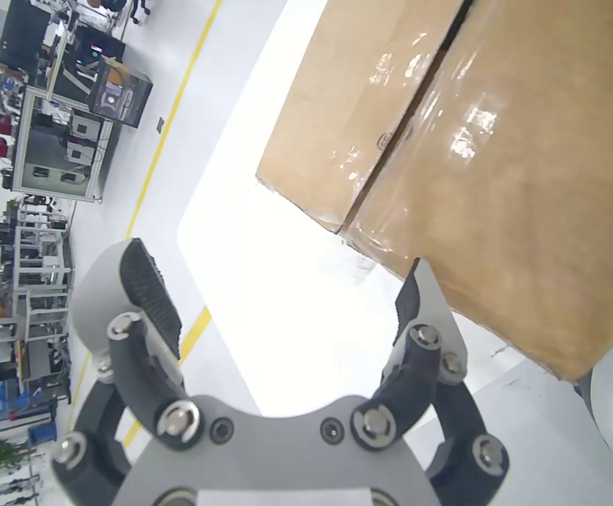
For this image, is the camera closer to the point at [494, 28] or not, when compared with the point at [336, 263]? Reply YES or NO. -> YES
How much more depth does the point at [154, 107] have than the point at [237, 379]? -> 0.75 meters
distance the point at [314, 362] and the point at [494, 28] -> 0.38 meters
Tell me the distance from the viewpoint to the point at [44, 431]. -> 4.00 meters
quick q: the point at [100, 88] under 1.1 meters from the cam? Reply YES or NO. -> NO
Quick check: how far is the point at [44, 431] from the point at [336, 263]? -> 6.83 meters
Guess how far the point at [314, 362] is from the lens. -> 0.38 meters
